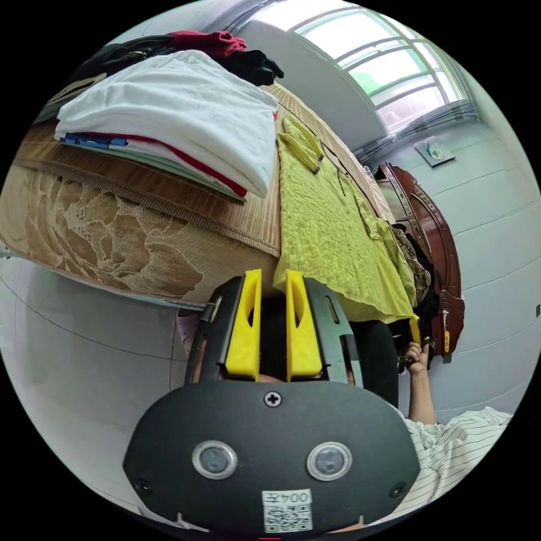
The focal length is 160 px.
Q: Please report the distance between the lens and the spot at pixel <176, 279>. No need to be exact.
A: 24 centimetres
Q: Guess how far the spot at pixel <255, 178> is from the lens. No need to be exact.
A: 19 centimetres
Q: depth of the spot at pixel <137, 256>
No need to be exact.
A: 19 centimetres
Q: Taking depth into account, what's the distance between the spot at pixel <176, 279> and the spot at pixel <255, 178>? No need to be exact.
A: 20 centimetres
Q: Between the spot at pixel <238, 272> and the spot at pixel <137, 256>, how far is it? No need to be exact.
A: 16 centimetres
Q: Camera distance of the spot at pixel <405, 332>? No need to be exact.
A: 104 centimetres
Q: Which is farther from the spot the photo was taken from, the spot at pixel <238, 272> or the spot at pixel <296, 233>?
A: The spot at pixel <296, 233>
